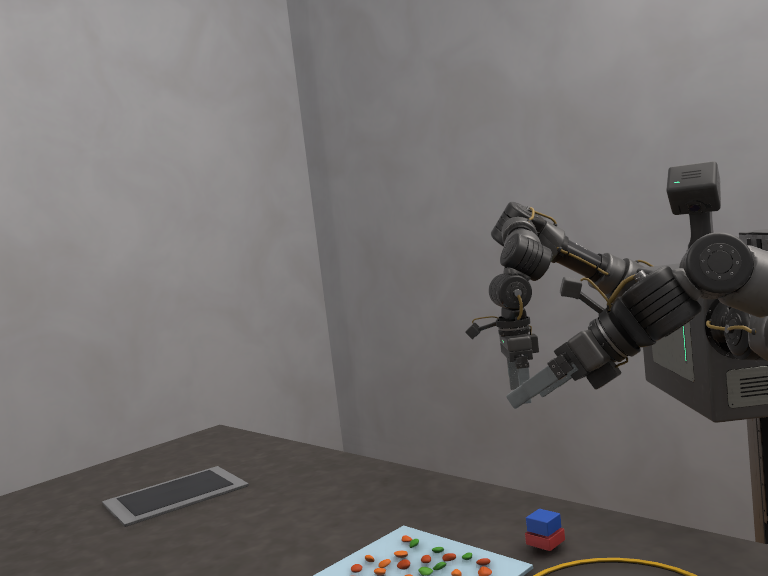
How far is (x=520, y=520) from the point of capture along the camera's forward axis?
1.391 meters

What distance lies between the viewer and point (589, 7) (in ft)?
8.910

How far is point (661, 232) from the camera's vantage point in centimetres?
265.0

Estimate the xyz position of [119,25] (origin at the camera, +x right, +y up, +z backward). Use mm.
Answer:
(-1127, 1119, -3070)

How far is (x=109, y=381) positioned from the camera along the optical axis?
9.887 feet

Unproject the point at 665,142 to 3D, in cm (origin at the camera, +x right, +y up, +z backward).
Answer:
(101.2, 52.3, -259.1)

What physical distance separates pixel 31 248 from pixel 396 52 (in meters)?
1.835

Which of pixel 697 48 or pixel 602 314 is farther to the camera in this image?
pixel 697 48

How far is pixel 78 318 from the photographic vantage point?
115.26 inches

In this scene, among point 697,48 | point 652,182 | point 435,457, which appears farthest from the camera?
point 435,457

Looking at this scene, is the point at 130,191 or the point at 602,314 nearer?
the point at 602,314

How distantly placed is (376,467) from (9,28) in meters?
2.243

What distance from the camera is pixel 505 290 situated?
1440mm

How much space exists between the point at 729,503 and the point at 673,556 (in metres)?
1.669

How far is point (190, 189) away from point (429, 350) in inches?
53.99

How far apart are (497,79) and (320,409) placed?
1.889 m

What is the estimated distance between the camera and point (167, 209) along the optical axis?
3211mm

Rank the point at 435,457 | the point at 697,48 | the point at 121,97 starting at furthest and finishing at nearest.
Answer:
the point at 435,457 > the point at 121,97 > the point at 697,48

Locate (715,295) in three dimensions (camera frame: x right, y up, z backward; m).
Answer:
(0.406, -0.009, -0.881)

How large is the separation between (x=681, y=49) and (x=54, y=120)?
2.383 meters

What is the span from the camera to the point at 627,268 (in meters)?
1.706

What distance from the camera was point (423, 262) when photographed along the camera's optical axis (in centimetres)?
350.4

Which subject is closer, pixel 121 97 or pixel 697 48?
pixel 697 48
